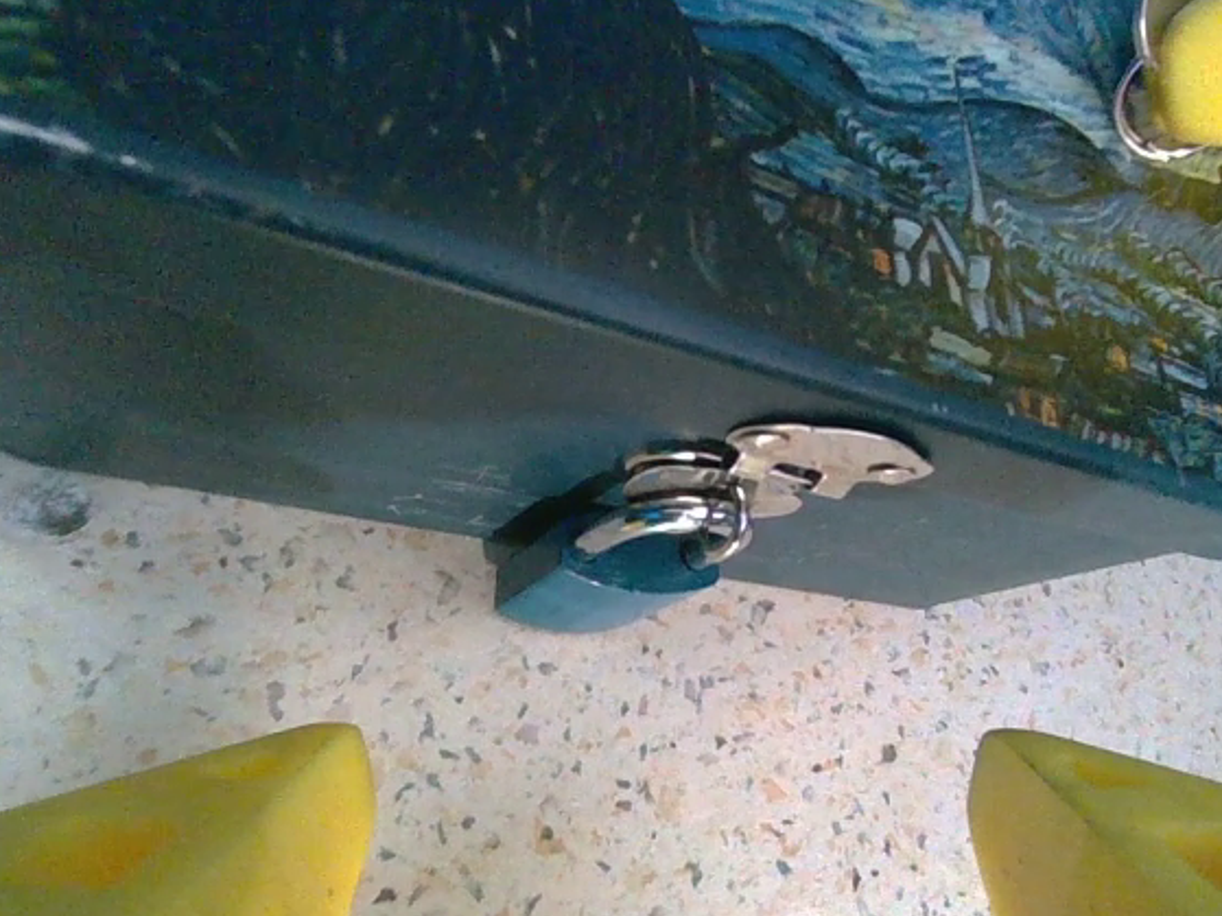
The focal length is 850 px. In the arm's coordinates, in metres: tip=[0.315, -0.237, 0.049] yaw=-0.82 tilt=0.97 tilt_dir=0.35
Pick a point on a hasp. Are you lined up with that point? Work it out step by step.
Hasp: pixel (823, 458)
Going straight down, the gripper lands at: (538, 780)
Offset right in the picture ≈ 0.003 m
Offset up in the picture ≈ 0.029 m
Picture right, in the arm's axes = (cos(yaw), sin(yaw)) = (cos(-0.82), sin(-0.82)) = (0.682, -0.731)
Picture up, in the arm's axes = (-sin(yaw), cos(yaw)) = (0.731, 0.682)
Move = offset right × picture right + offset up × picture up = 0.003 × (0.682, -0.731) + 0.029 × (0.731, 0.682) = (0.023, 0.018) m
Target = tip + move = (0.315, -0.237) + (0.023, 0.018) = (0.338, -0.219) m
Length of the move = √(0.023² + 0.018²) = 0.029 m
Lined up (within 0.02 m)? 0.029 ≥ 0.02, so no
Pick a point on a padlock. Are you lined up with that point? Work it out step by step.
Padlock: pixel (604, 560)
Going straight down, the gripper lands at: (538, 780)
Offset right in the picture ≈ -0.003 m
Offset up in the picture ≈ 0.026 m
Picture right, in the arm's axes = (cos(yaw), sin(yaw)) = (cos(-0.82), sin(-0.82)) = (0.682, -0.731)
Picture up, in the arm's axes = (-sin(yaw), cos(yaw)) = (0.731, 0.682)
Move = offset right × picture right + offset up × picture up = -0.003 × (0.682, -0.731) + 0.026 × (0.731, 0.682) = (0.017, 0.020) m
Target = tip + move = (0.315, -0.237) + (0.017, 0.020) = (0.332, -0.217) m
Length of the move = √(0.017² + 0.020²) = 0.026 m
Lined up (within 0.02 m)? 0.026 ≥ 0.02, so no
